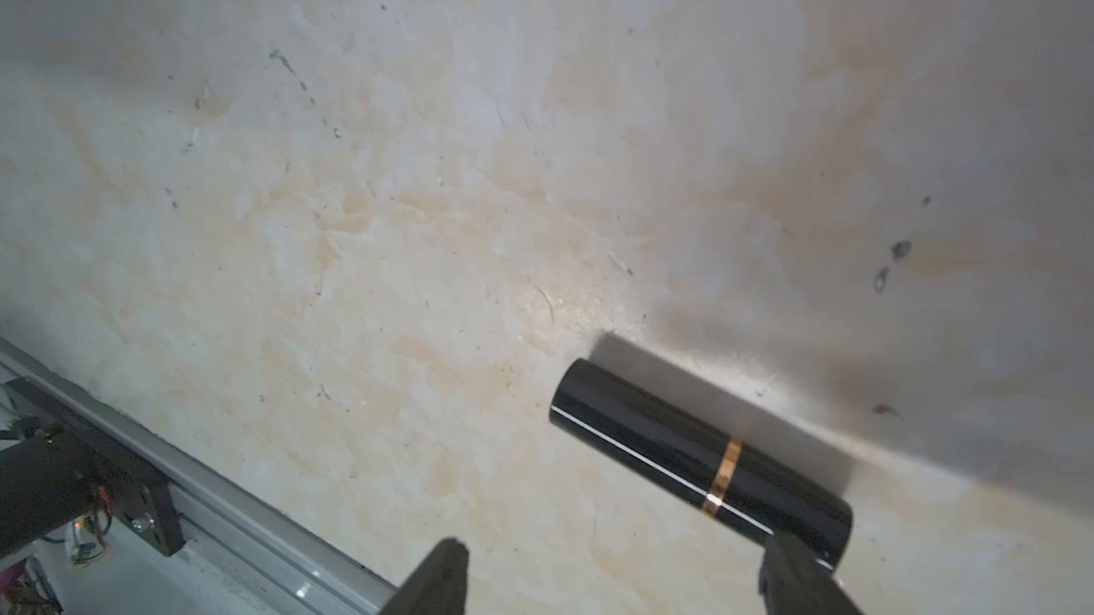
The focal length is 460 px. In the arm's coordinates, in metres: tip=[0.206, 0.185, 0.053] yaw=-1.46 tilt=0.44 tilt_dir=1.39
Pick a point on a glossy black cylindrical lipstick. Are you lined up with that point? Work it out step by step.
Glossy black cylindrical lipstick: at (704, 462)
Where the gripper would land: (662, 458)
Offset right in the image ~ 0.010 m
Offset up in the image ~ 0.000 m
Image right, in the arm's axes = (cos(yaw), sin(yaw)) = (cos(-1.46), sin(-1.46)) = (0.111, -0.994)
Image up, in the arm's axes = (-sin(yaw), cos(yaw)) = (0.994, 0.111)
Move = offset right * image right + offset up * image up = 0.010 * (0.111, -0.994) + 0.000 * (0.994, 0.111) = (0.001, -0.010) m
Target = tip + move = (0.206, 0.185) + (0.001, -0.010) = (0.207, 0.175) m
Distance to move = sqrt(0.001**2 + (-0.010)**2) = 0.010 m
Lined up (within 0.02 m)? 0.010 < 0.02, so yes
